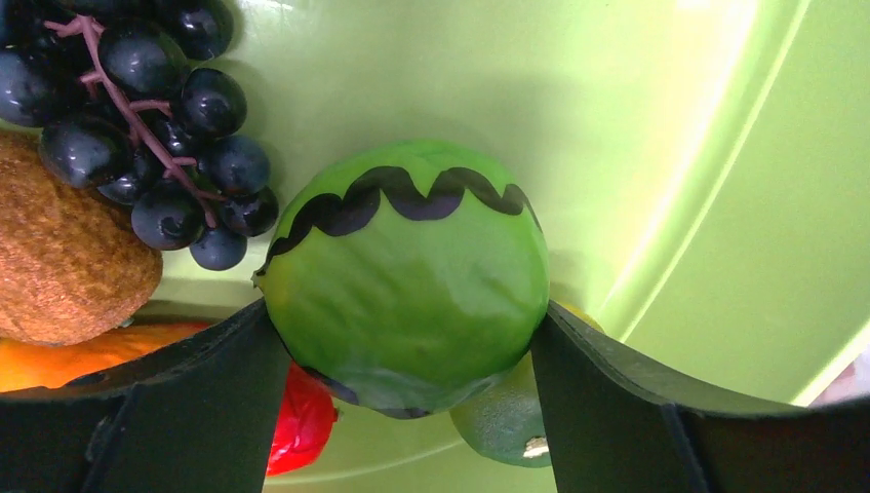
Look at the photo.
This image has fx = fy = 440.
[request] From which side of the photo should a sideways-moving cover start so that the red fruit at (x=306, y=415) stays visible longer than the brown fuzzy fruit at (x=80, y=269), left or right?
[A] right
[B] left
[reply] B
[request] From the camera's view, is it false that the red fruit at (x=306, y=415) is to the left of the gripper?
[A] no
[B] yes
[reply] A
[request] In an unaltered print of this photo, which half, right or left, should you tell a friend to check for the brown fuzzy fruit at (x=80, y=269)?
[A] right
[B] left
[reply] B
